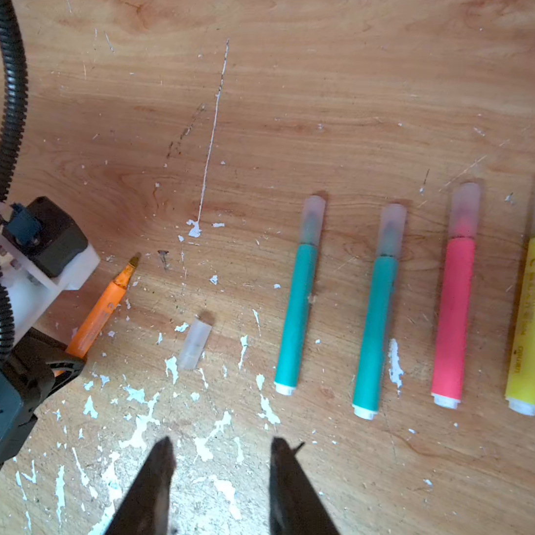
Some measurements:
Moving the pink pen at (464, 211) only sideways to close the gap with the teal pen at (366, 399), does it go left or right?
left
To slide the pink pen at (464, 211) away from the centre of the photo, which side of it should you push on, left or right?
left
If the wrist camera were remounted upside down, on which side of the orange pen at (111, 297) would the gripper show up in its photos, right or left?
left
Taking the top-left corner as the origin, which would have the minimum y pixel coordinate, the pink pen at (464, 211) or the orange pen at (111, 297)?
the pink pen
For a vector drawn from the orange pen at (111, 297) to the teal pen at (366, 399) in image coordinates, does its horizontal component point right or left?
right
